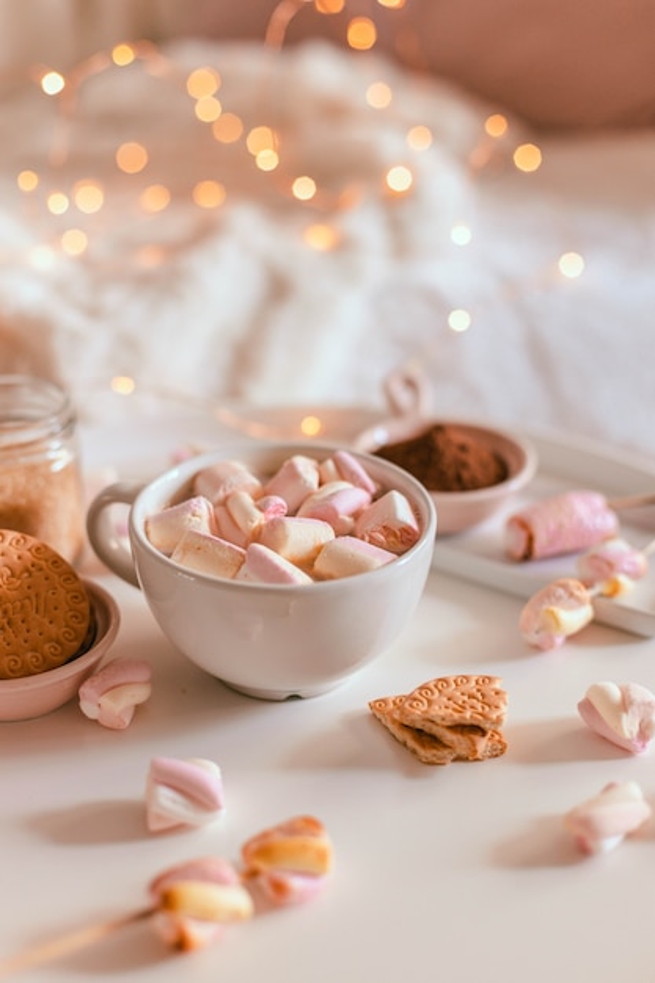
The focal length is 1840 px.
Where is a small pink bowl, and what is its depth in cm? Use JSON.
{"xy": [476, 498], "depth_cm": 86.2}
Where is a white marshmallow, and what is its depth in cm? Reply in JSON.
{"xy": [349, 558], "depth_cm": 70.9}
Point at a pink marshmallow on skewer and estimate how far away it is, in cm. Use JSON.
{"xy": [559, 525], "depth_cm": 84.9}
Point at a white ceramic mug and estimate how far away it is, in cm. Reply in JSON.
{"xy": [266, 614], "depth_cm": 69.4}
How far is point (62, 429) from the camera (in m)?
0.828
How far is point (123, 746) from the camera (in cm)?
72.2
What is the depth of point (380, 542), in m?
0.727
